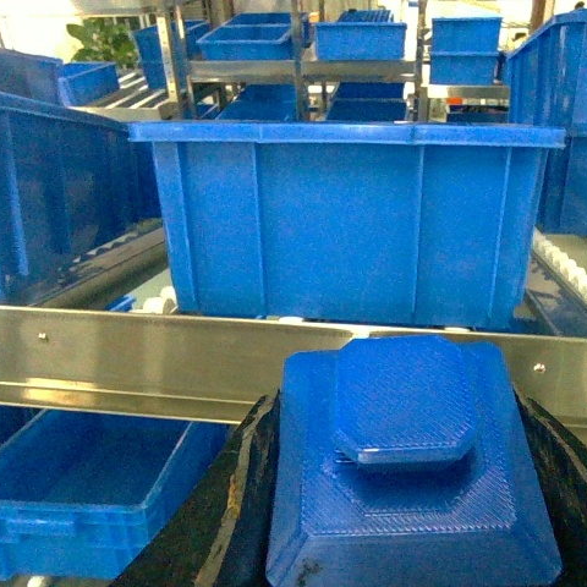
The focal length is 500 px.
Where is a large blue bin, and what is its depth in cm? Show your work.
Position in the image: (43, 186)
Edge pixels: (48, 105), (48, 279)
Size in the image = 279 - 105 = 174 px
Physical size ≈ 17.2 cm
Depth = focal length * physical size / size in the image = 500 * 17.2 / 174 = 49.4 cm
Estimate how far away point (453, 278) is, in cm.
41.5
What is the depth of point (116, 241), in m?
0.674
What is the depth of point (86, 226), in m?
0.591
